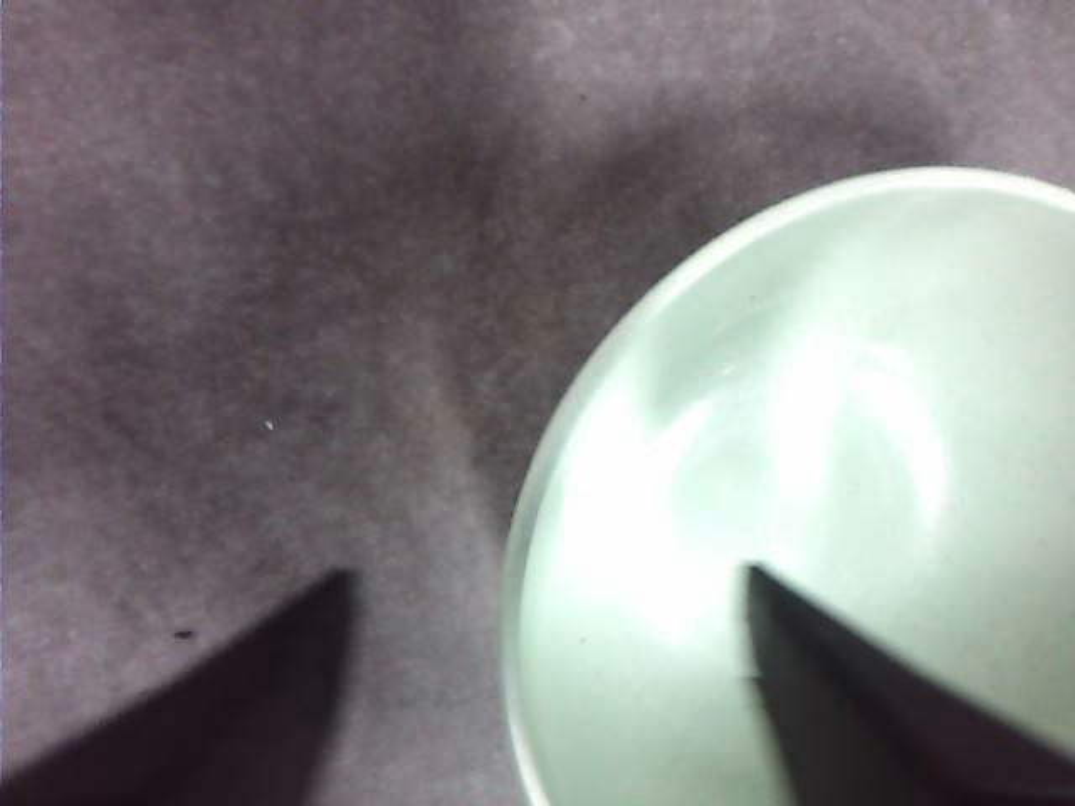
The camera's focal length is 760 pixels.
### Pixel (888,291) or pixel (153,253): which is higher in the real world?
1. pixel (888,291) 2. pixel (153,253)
1

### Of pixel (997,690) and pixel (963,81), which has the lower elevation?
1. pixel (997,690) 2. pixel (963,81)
2

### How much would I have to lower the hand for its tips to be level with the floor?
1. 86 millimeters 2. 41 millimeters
2

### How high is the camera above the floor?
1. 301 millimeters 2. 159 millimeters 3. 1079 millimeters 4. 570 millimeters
2

